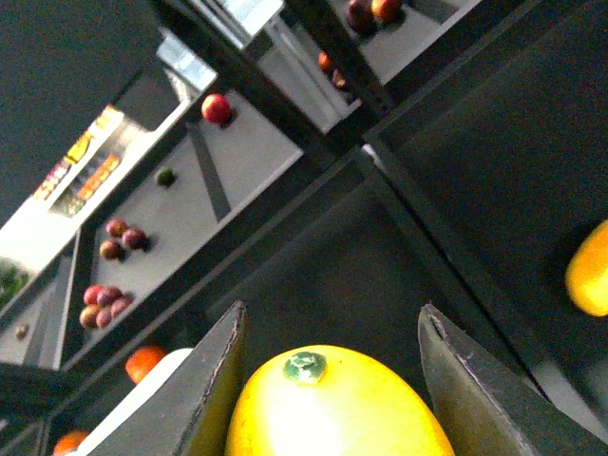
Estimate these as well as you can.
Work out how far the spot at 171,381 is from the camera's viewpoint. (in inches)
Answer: It's 2.7 in away.
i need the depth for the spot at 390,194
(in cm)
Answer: The camera is 66.4 cm from the spot at 390,194.
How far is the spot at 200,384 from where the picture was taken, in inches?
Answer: About 2.7 in from the camera.
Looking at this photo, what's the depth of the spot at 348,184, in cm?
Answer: Its depth is about 78.0 cm.
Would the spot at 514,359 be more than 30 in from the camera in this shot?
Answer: no
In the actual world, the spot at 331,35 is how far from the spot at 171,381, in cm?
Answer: Around 64.2 cm, point to point.
